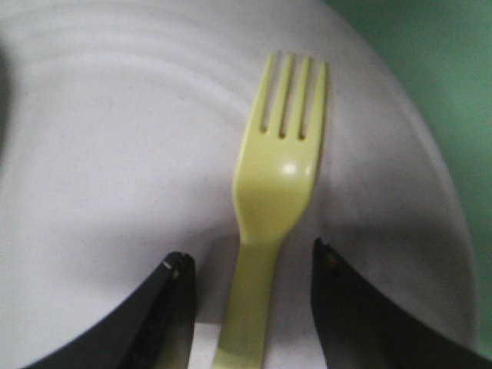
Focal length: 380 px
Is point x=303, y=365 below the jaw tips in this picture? Yes.
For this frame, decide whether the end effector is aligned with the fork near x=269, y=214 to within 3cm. Yes.
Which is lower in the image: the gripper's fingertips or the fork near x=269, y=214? The gripper's fingertips.
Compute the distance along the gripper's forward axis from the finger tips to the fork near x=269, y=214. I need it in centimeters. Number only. 0.8
